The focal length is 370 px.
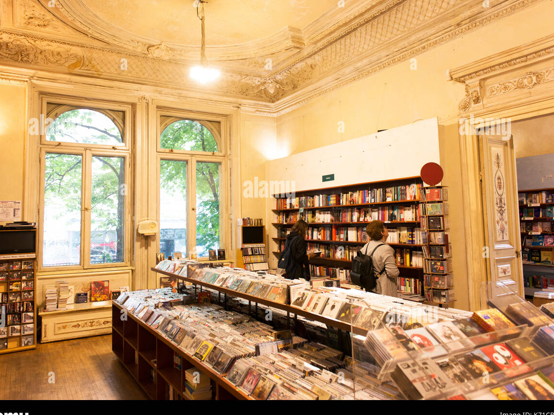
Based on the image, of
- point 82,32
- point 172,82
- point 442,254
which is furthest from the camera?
point 172,82

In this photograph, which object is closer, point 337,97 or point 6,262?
point 6,262

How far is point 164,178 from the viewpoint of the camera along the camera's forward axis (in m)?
7.59

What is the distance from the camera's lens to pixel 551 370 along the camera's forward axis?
1.56 meters

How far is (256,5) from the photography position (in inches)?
214

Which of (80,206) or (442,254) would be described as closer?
(442,254)

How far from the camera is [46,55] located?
626 centimetres

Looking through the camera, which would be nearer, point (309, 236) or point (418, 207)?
point (418, 207)

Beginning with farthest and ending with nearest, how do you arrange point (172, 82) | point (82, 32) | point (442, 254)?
point (172, 82) > point (82, 32) > point (442, 254)

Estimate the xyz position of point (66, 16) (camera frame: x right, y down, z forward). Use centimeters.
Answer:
(-315, -286, 554)

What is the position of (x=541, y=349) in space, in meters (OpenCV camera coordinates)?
(1.17, 0.63, 1.67)

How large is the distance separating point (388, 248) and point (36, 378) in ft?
14.6

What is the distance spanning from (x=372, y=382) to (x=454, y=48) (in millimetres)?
4848

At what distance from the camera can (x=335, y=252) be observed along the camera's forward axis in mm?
6635

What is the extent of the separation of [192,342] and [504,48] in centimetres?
475

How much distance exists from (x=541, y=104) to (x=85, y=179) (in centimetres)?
701

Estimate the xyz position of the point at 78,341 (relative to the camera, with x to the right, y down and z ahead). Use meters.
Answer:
(-3.20, 2.16, 5.91)

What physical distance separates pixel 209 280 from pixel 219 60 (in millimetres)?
4917

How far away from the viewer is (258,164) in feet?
27.5

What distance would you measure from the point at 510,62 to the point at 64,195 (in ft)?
23.3

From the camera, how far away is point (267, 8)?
18.2 feet

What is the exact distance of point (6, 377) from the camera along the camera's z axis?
4.43 meters

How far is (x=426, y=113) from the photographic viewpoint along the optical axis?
536 centimetres
